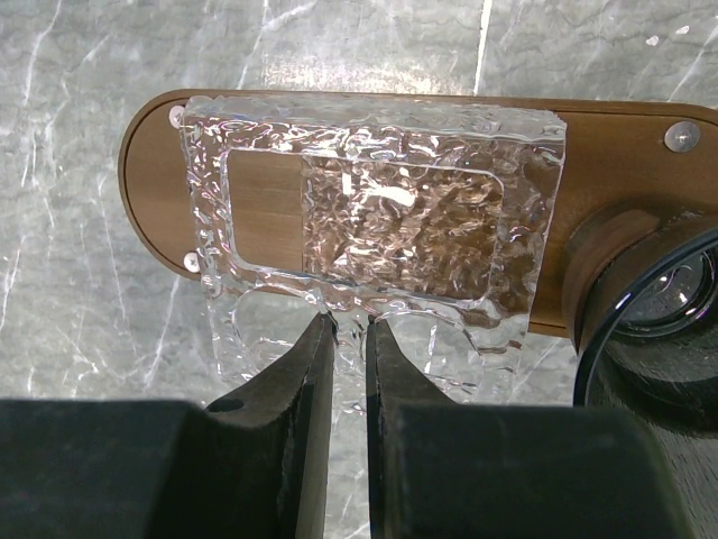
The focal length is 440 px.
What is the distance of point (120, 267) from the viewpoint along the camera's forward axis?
0.295 m

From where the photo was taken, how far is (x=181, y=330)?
0.970 ft

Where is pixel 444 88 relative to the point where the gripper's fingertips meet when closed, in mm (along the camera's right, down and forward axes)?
(42, -103, 59)

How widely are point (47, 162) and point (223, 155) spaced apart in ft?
0.794

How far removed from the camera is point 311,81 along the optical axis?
0.738ft

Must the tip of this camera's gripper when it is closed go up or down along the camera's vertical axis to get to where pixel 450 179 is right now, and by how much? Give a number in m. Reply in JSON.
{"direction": "up", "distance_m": 0.040}

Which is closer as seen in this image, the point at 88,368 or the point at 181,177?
the point at 181,177

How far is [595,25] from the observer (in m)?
0.186

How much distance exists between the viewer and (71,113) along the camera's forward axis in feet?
0.891

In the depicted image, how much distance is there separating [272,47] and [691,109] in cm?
18.9

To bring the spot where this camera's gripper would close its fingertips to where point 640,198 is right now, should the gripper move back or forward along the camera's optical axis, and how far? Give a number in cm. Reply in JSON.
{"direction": "forward", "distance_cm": 2.6}

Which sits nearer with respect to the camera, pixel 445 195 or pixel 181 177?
pixel 445 195

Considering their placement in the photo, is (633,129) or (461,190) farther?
(633,129)

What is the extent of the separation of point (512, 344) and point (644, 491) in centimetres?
9.8

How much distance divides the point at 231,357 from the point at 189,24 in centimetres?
18.6

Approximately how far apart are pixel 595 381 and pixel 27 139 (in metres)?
0.351

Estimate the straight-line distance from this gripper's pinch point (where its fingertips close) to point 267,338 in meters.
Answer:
0.030

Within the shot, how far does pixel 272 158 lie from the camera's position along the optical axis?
11.7cm

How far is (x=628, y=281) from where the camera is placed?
0.088m

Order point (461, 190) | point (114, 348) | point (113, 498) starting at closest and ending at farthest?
1. point (113, 498)
2. point (461, 190)
3. point (114, 348)

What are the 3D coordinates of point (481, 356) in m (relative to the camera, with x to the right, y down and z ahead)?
(0.034, 0.026, 0.129)

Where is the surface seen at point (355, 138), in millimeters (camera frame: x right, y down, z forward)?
(-3, -32, 110)

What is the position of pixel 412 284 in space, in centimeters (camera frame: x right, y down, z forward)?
(1.3, 0.5, 12.4)

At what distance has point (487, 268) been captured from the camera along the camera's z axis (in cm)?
11.6

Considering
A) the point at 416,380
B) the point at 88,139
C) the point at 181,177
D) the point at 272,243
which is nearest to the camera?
the point at 416,380

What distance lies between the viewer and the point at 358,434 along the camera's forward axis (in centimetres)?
27.9

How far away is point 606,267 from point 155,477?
12.0 cm
